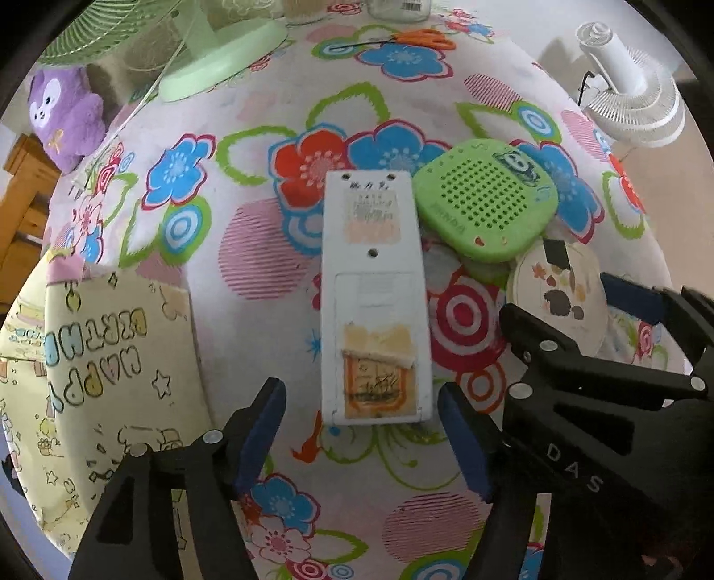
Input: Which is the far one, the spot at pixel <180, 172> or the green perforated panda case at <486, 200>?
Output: the spot at pixel <180, 172>
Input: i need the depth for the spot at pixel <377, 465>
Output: 12.6 centimeters
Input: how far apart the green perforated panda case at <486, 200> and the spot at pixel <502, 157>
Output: 4.4 centimeters
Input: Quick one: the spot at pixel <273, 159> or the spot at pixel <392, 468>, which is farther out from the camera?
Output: the spot at pixel <273, 159>
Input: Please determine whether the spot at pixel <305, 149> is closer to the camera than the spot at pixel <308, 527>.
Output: no
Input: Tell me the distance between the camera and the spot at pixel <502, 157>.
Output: 13.6 centimeters
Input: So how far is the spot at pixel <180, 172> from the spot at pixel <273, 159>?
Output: 8.4 centimeters
